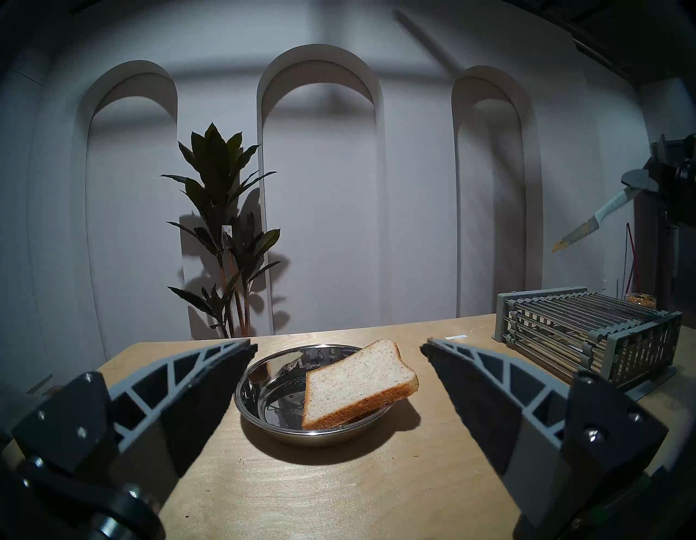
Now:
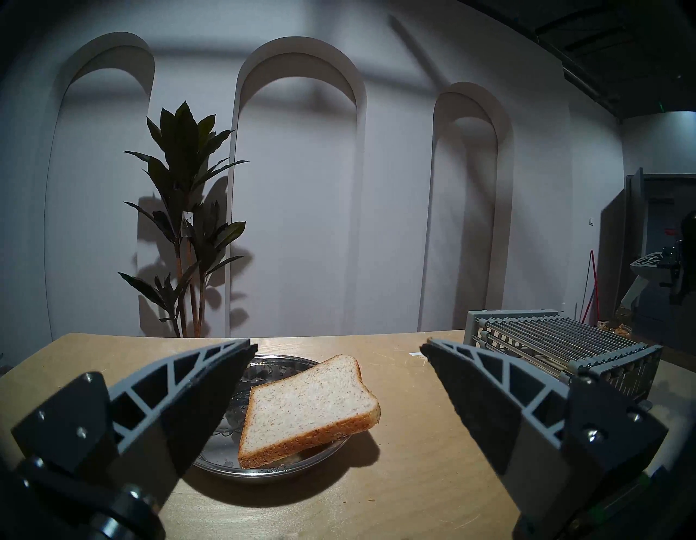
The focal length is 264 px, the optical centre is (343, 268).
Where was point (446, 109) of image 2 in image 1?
[464, 94]
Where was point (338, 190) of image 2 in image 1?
[364, 189]
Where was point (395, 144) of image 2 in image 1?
[416, 136]
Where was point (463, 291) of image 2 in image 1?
[500, 276]
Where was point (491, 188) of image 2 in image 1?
[519, 168]
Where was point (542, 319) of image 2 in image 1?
[570, 296]
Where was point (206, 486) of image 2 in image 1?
[276, 451]
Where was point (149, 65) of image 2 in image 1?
[170, 90]
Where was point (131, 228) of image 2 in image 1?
[175, 245]
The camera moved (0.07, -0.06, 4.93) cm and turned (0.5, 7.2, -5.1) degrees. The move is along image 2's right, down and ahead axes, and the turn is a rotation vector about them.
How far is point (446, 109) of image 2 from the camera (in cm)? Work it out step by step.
Same point in image 1: (464, 94)
Lens distortion: too large to triangulate
Depth ≈ 197.4 cm
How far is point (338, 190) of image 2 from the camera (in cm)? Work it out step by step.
Same point in image 1: (364, 189)
Lens distortion: small
Without the rotation = (364, 189) rotated by (-0.5, -7.2, 5.1) degrees = (338, 192)
Shift in y = 192 - 190 = 2 px, too small to triangulate
Depth ≈ 180.9 cm
